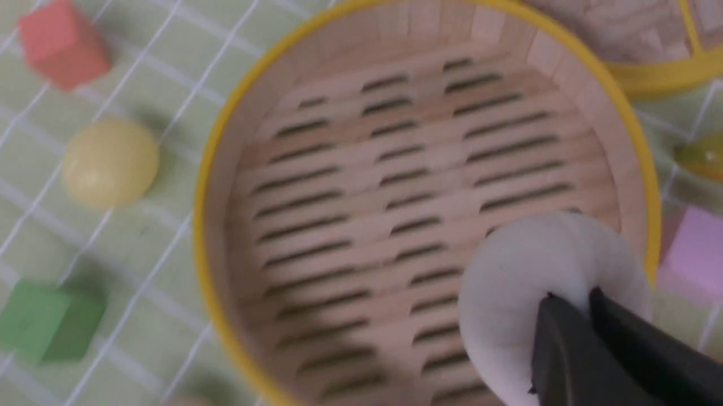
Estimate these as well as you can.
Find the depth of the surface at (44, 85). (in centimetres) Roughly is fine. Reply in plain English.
Close to 35 cm.
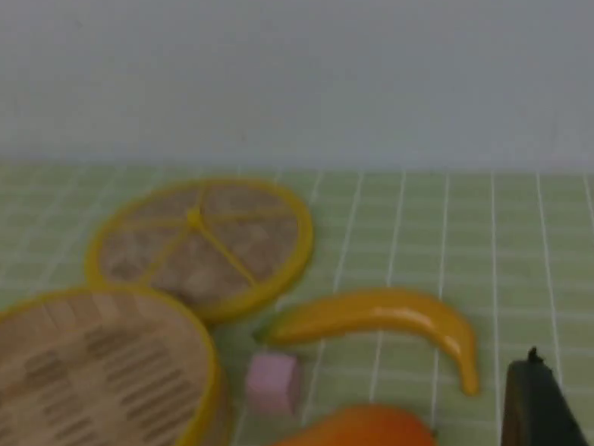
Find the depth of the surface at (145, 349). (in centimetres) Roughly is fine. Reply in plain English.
Close to 54 cm.
